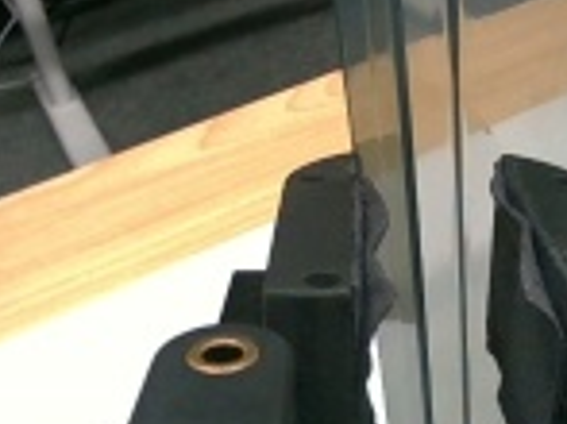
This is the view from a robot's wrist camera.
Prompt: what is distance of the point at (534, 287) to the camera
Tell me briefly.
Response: That's 8.7 cm.

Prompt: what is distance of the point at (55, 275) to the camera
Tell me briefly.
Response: That's 30.2 cm.

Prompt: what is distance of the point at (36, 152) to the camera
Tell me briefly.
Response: That's 157.5 cm.

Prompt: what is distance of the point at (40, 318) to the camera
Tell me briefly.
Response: That's 28.7 cm.

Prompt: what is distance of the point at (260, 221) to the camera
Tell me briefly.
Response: That's 31.0 cm.

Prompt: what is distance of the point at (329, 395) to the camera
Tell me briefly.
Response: That's 8.0 cm.

